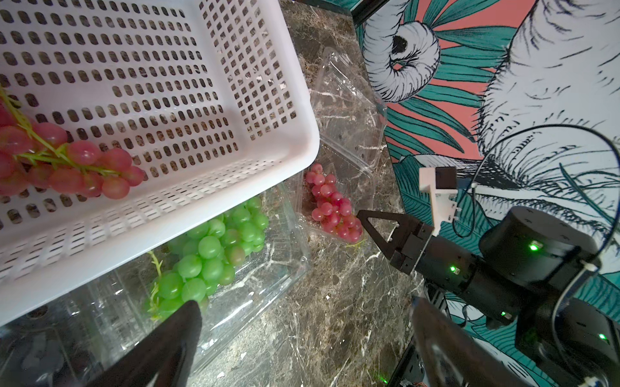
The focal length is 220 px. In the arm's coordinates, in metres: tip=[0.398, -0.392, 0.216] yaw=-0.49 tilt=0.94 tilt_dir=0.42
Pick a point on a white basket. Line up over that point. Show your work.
White basket: pixel (268, 174)
Where the gripper would land: (212, 276)
Error right in the image ≈ 0.030 m
Error up in the image ≈ 0.083 m
Image right, in the arm's axes = (cos(yaw), sin(yaw)) = (cos(-0.49), sin(-0.49)) = (0.882, -0.471)
Image up, in the arm's axes = (-sin(yaw), cos(yaw)) = (0.471, 0.882)
Move = error right × image right + error up × image up = 0.030 × (0.882, -0.471) + 0.083 × (0.471, 0.882) = (0.066, 0.059) m
New position = tip + move = (0.398, -0.392) + (0.066, 0.059) = (0.464, -0.333) m
Distance to move = √(0.066² + 0.059²) = 0.089 m
Lined up already (within 0.02 m)? 0.089 ≥ 0.02, so no
